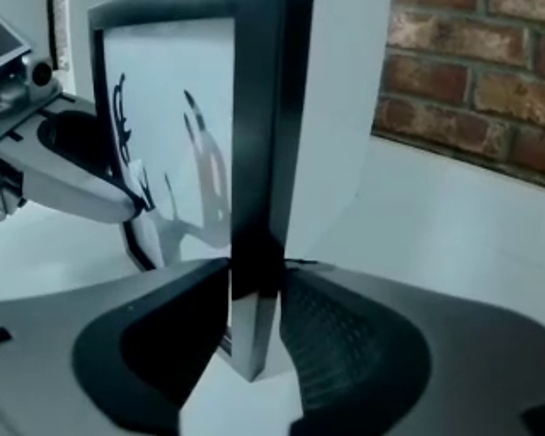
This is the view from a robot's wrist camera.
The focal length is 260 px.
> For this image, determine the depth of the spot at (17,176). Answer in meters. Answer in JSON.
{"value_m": 0.118}
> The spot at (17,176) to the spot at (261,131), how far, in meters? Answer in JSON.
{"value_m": 0.159}
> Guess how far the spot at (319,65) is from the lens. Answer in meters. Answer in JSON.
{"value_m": 0.128}
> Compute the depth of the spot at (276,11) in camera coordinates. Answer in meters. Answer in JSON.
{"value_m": 0.056}
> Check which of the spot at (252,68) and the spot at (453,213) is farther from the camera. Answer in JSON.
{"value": "spot at (453,213)"}
